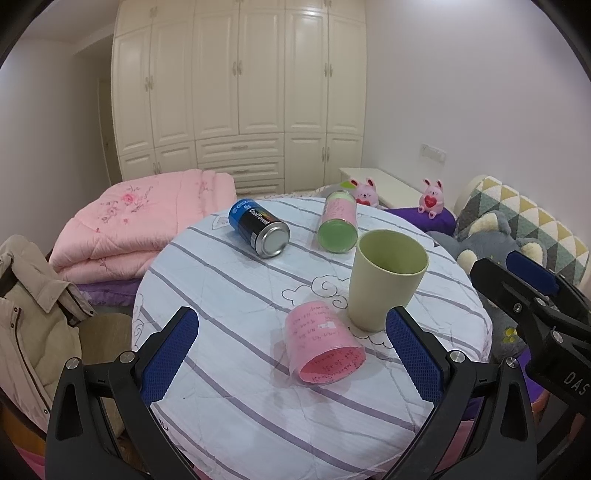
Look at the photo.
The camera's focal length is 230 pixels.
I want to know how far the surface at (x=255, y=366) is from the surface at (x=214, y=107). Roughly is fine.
Somewhere around 2.0 m.
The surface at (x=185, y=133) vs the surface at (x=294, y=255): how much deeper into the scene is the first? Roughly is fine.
It's 1.3 m deeper.
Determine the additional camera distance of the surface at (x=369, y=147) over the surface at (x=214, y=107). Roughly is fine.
0.3 m behind.
